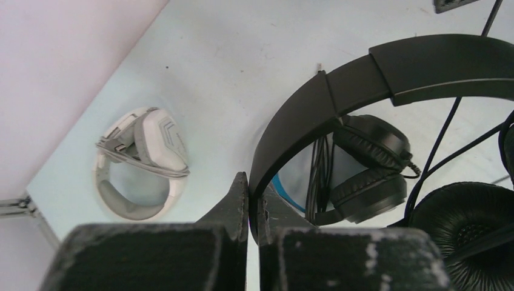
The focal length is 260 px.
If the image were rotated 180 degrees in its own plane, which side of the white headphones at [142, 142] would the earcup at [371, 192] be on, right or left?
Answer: Left.
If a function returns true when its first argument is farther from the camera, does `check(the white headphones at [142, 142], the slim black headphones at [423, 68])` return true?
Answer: Yes.
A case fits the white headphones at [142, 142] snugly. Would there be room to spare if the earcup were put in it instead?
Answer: Yes.
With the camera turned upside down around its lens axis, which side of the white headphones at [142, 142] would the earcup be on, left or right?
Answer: Left.
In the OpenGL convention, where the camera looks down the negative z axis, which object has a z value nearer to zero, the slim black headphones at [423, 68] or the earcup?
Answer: The slim black headphones.
